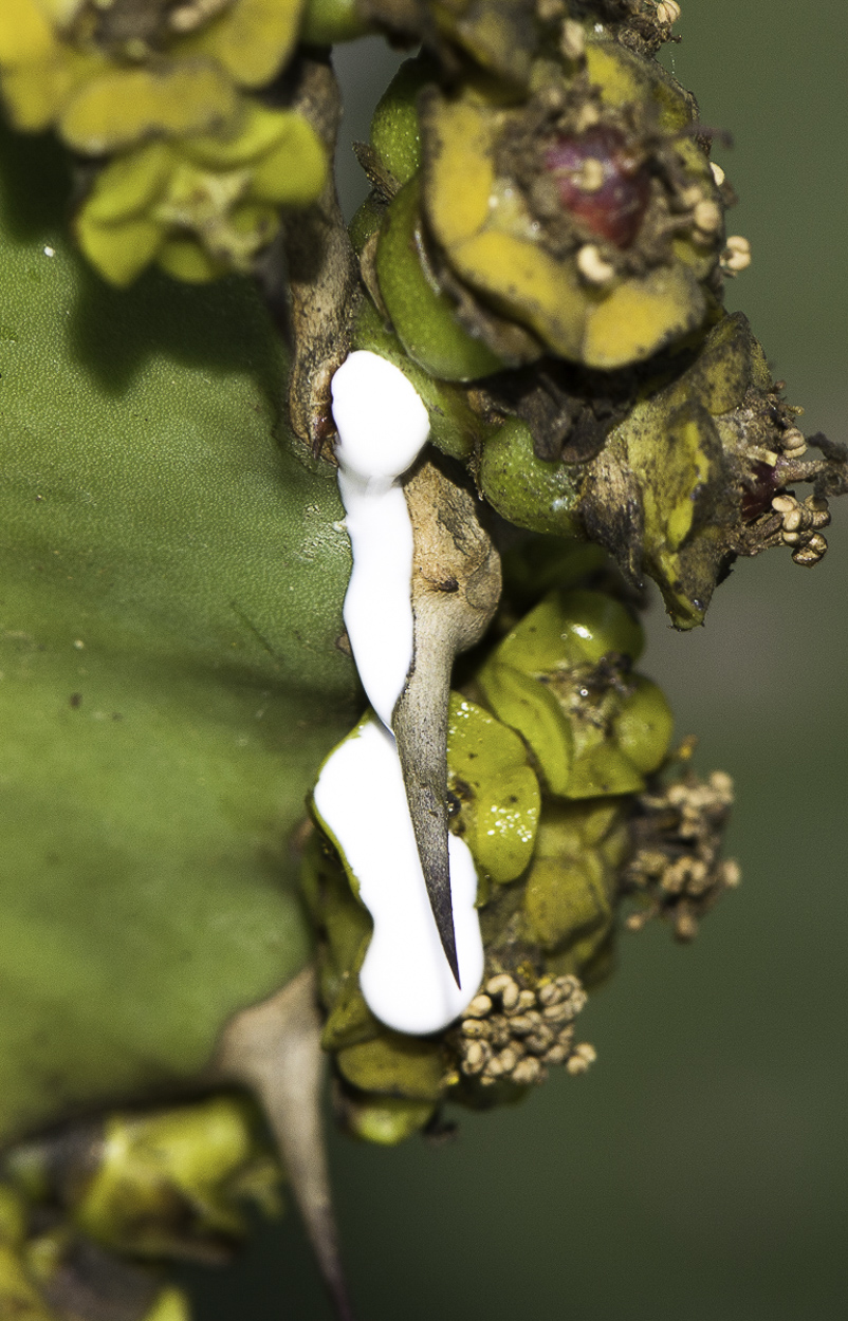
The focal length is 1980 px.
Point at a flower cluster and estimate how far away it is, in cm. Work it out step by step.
Position in the image: (524, 847)
Opposite edges: (398, 1137), (609, 577)
Span in pixels = √((609 - 398)² + (1137 - 577)²) = 598 px
Physical span ≈ 1.3 cm
Distance from the camera = focal length × physical span / span in pixels = 1980 × 1.3 / 598 = 4.3 cm
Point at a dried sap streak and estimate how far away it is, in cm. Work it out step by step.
Position in the image: (372, 748)
Opposite edges: (362, 352), (409, 1028)
Span in pixels = √((409 - 362)² + (1028 - 352)²) = 678 px
Physical span ≈ 1.4 cm
Distance from the camera = focal length × physical span / span in pixels = 1980 × 1.4 / 678 = 4.1 cm
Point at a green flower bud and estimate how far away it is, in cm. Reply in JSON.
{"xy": [200, 199], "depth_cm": 3.2}
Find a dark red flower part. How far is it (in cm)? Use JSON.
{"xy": [603, 185], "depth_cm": 3.3}
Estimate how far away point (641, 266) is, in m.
0.033
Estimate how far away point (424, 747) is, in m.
0.037
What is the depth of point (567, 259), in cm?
3.3
